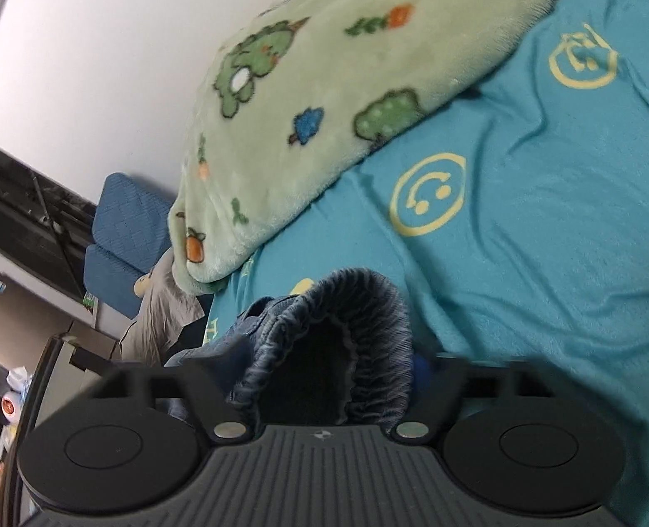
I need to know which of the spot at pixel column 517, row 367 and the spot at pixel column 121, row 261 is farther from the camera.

The spot at pixel column 121, row 261.

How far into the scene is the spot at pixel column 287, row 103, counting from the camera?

34.6 cm.

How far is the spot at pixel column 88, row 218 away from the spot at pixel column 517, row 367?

165.8 cm.

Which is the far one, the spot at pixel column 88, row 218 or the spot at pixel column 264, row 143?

The spot at pixel column 88, row 218.

